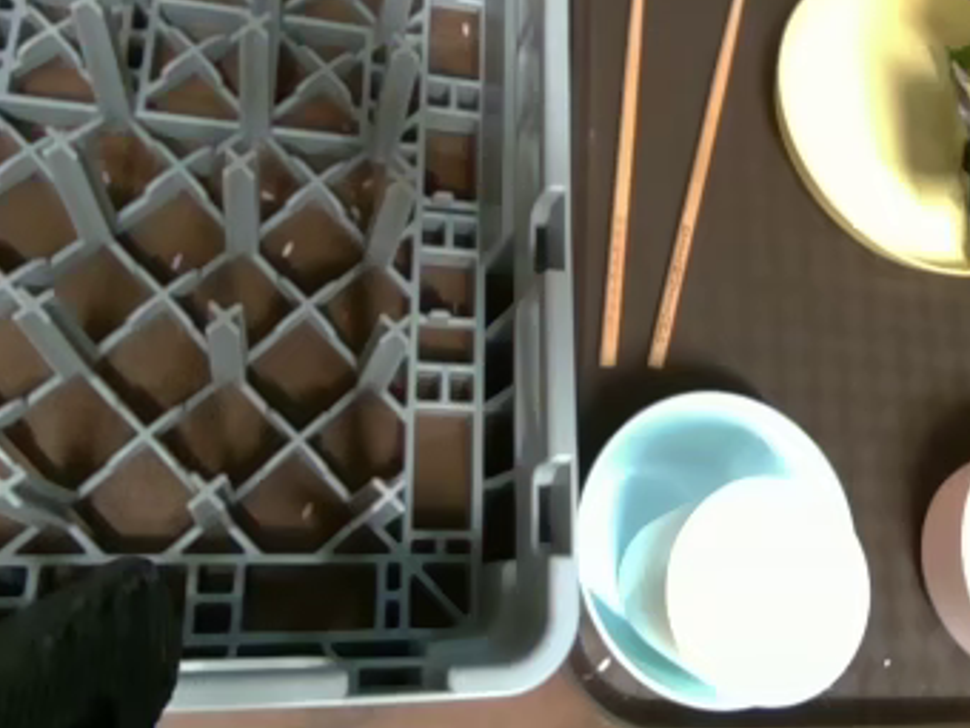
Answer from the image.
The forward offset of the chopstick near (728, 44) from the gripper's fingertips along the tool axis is 43.2 cm.
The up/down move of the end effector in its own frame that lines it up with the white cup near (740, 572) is 15.5 cm down.
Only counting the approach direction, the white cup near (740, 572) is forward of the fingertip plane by 17.1 cm.
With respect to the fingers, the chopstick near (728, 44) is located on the right.
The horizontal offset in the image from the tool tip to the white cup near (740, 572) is 5.3 cm right.
